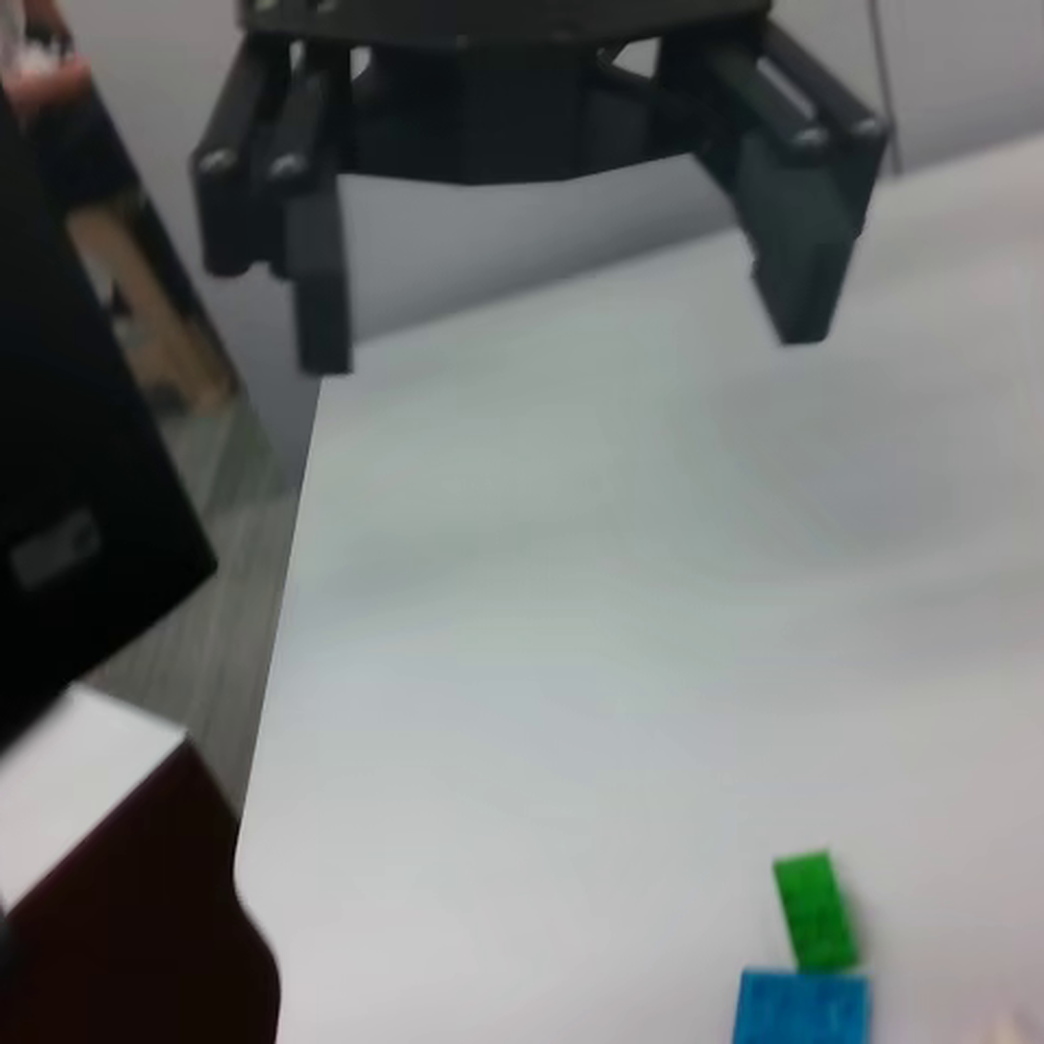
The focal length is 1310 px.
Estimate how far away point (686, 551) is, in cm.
49.1
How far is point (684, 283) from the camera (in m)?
0.668
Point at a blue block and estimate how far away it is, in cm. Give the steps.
Position in the image: (784, 1010)
Endpoints: (738, 1007), (868, 1007)
Span in the image = 868 - 738 = 130 px
Real span: about 3.0 cm
Distance from the camera = focal length * real span / span in the image = 1310 * 3.0 / 130 = 30.2 cm
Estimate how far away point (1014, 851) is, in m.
0.345
